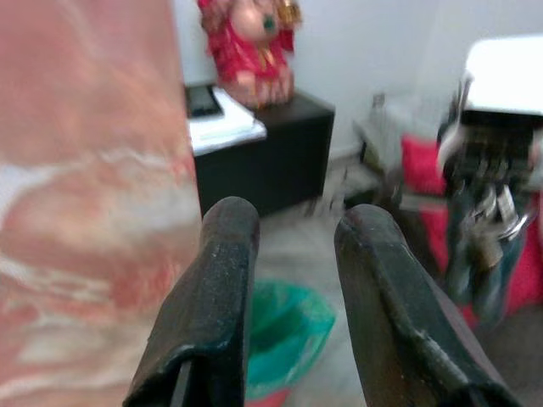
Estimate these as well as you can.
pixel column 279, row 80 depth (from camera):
100.1 centimeters
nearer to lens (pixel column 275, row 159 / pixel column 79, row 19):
pixel column 79, row 19
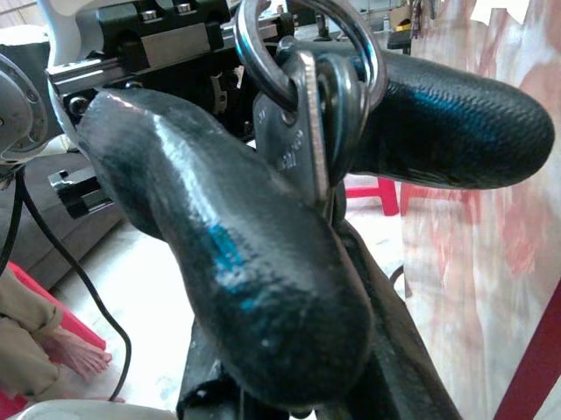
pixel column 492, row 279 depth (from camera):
22.3 centimeters
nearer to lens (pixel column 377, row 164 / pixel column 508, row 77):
pixel column 377, row 164
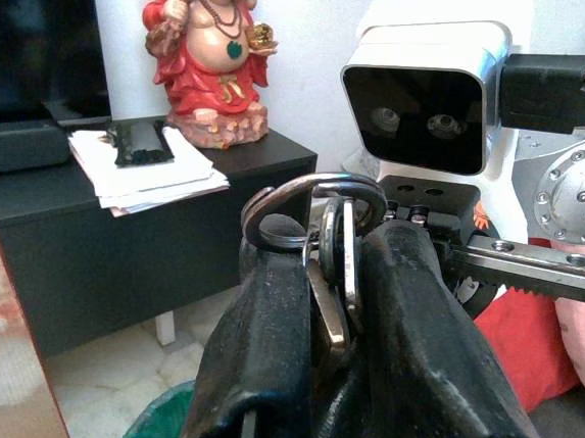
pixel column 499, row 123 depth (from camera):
12.9 centimeters
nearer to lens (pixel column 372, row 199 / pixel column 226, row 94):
pixel column 372, row 199
